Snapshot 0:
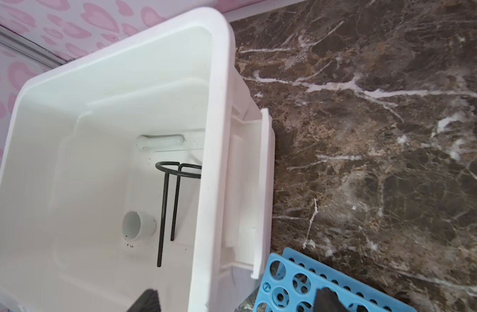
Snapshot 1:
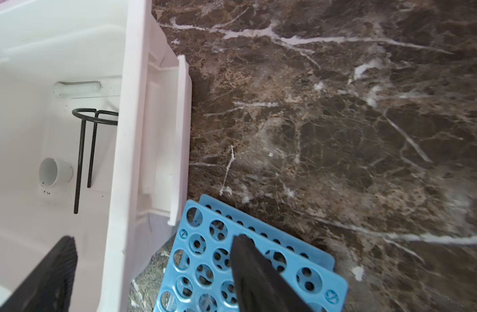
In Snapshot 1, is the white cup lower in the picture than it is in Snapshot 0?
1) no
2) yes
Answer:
1)
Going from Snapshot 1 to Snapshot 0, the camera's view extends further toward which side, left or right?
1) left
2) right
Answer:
1)
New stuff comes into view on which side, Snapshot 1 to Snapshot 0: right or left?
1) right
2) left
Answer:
2)
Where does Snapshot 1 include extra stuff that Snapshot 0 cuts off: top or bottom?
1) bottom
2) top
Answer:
1)
